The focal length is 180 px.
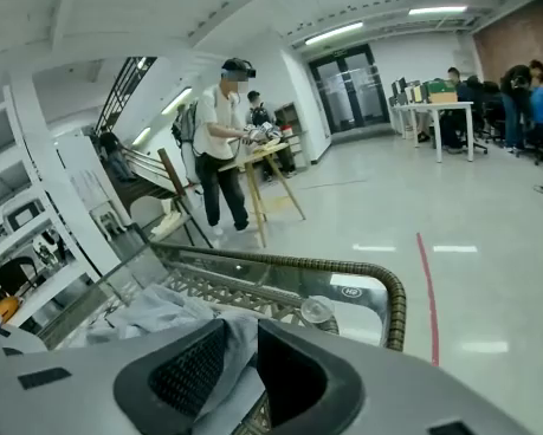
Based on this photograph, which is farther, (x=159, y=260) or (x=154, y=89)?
(x=154, y=89)

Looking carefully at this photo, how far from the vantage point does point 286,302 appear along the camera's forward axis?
180 millimetres

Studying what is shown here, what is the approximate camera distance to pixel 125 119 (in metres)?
3.713

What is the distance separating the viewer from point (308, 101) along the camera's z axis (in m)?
3.673

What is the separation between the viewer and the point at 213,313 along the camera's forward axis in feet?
0.585

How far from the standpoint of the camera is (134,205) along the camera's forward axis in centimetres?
141.0

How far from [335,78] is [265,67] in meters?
2.797

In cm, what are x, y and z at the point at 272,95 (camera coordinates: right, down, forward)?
(9.8, -241.5, 323.8)

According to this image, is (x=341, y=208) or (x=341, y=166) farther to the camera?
(x=341, y=166)

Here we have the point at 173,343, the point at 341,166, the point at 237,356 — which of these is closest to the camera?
the point at 173,343

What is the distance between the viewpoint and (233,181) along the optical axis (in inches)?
66.92

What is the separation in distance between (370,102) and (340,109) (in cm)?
92.3

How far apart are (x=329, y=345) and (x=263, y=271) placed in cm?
16.7

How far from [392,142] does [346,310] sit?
4.667 metres

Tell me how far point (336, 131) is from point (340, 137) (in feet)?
1.080

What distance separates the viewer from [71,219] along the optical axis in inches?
36.31

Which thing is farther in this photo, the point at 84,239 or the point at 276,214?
the point at 276,214

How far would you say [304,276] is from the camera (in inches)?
8.00

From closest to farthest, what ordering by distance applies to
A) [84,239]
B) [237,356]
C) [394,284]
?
[237,356], [394,284], [84,239]

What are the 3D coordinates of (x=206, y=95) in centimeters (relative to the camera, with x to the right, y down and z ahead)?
(-48.2, -100.4, 124.3)

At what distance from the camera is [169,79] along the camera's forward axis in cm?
310.1

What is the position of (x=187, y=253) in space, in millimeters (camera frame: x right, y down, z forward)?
(-174, 75, 341)

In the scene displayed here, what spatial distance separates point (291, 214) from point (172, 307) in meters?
1.793
